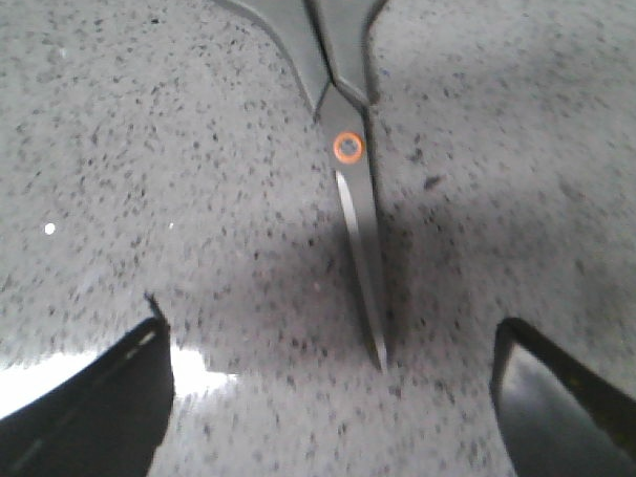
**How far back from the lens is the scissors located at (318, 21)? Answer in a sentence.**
From the viewpoint of this photo, the scissors located at (318, 21) are 0.195 meters away.

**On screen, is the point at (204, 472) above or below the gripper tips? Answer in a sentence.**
The point at (204, 472) appears below the gripper tips in the frame.

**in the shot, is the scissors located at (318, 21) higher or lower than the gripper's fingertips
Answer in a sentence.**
In the shot, the scissors located at (318, 21) appears higher than the gripper's fingertips.

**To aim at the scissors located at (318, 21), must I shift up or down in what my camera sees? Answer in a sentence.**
Aiming the end effector at the scissors located at (318, 21) requires, in the camera image, a move up.

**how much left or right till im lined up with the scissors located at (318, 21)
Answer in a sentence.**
The left/right gap between the gripper fingers and the scissors located at (318, 21) measures 0.007 meters to the left.

